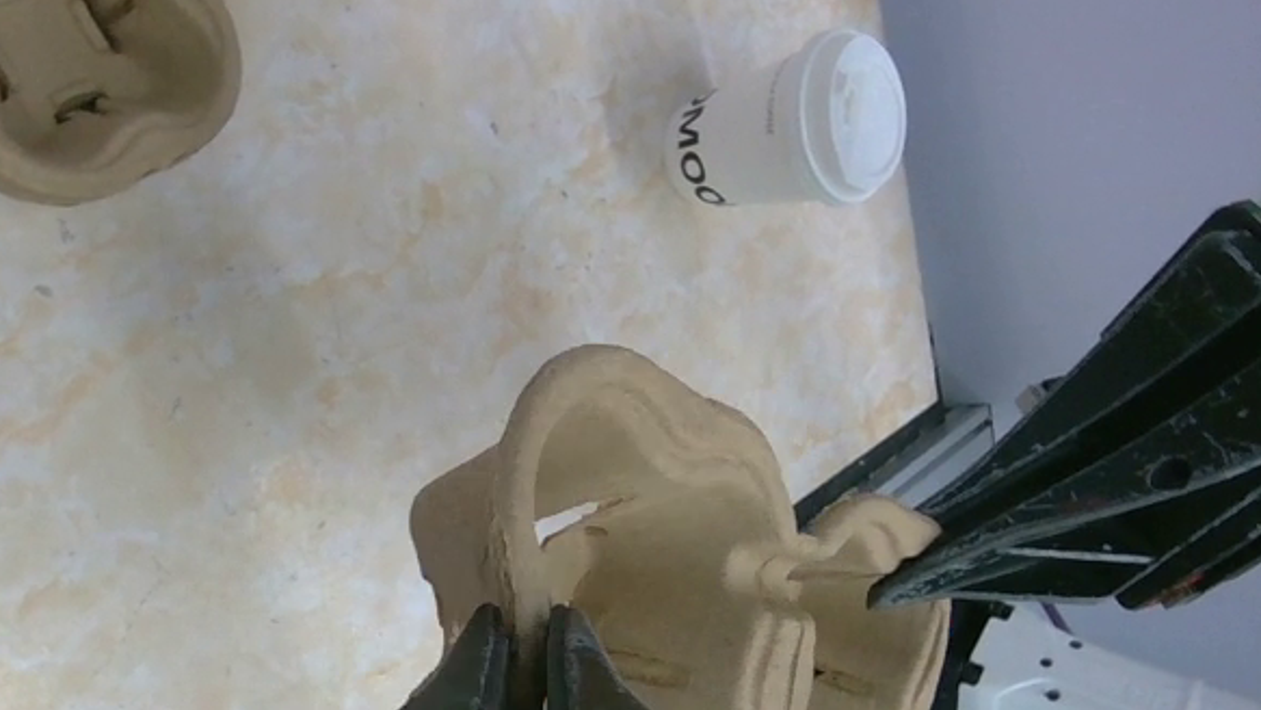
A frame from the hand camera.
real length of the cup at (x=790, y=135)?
Approximately 13.0 cm.
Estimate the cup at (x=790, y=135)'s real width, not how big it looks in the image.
Approximately 7.1 cm.
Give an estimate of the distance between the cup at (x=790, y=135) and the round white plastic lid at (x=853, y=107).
Approximately 3.7 cm.
